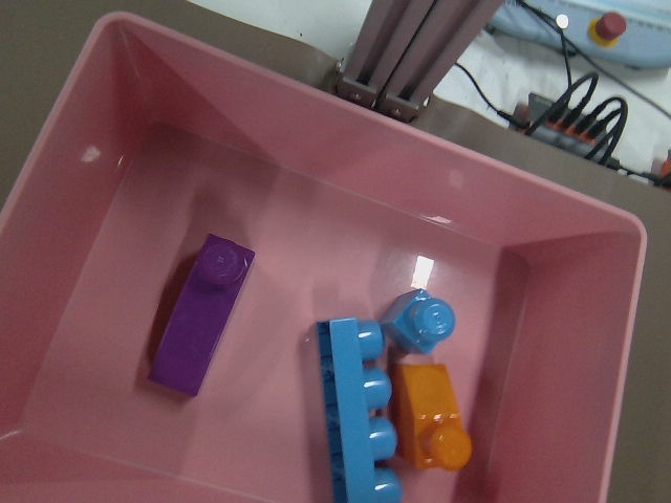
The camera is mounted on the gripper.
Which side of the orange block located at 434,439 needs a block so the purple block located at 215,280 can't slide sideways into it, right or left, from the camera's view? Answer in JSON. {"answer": "left"}
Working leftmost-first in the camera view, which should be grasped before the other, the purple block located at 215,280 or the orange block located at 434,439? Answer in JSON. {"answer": "the purple block"}
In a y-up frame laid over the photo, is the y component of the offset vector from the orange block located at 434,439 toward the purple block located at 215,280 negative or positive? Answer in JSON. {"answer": "positive"}
